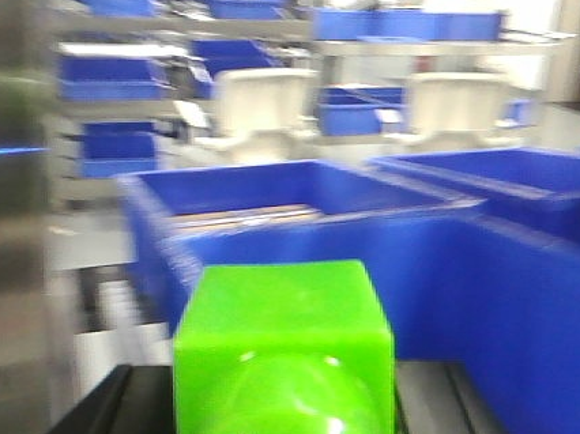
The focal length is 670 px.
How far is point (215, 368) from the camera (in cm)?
9.3
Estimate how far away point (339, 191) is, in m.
1.039
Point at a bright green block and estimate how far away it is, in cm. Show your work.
Location: (283, 369)
Edge pixels: (177, 416), (392, 416)
Apparent size = 392 − 177 = 215 px
Real size ≈ 3.0 cm
Distance = focal length × real size ÷ apparent size = 670 × 3.0 ÷ 215 = 9.3 cm
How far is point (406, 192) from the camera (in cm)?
88.6
